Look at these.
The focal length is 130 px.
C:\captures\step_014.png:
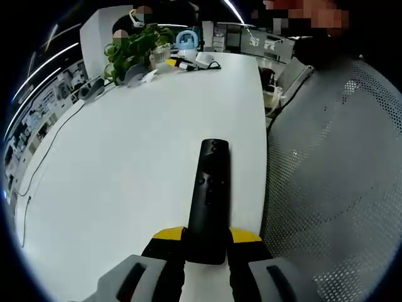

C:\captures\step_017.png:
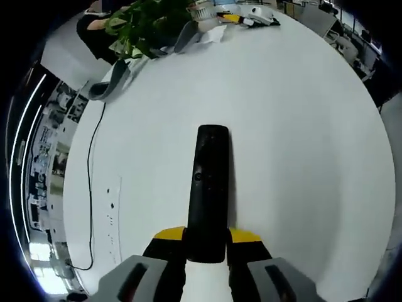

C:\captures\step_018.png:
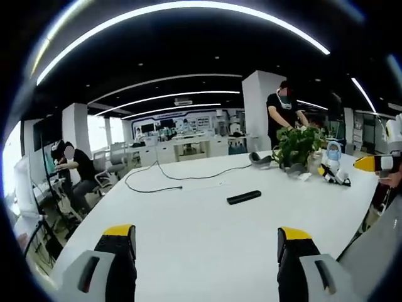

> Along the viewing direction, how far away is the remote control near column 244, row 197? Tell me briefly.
Looks like 0.501 m.
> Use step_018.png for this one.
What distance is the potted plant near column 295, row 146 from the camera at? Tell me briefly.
Looks like 0.652 m.
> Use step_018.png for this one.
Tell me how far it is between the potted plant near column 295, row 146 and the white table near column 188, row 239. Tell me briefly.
That's roughly 0.725 m.
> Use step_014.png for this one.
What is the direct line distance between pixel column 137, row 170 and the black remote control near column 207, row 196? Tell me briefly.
~0.110 m
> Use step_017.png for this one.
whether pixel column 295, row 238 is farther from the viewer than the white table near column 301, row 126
no
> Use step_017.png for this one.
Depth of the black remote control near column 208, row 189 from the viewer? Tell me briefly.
Roughly 0.123 m.
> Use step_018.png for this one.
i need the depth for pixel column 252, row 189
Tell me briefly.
0.572 m from the camera.
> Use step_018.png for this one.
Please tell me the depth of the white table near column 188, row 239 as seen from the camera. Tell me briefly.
Its depth is about 0.325 m.
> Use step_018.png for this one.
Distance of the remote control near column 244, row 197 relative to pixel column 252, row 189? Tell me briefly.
Close to 0.094 m.
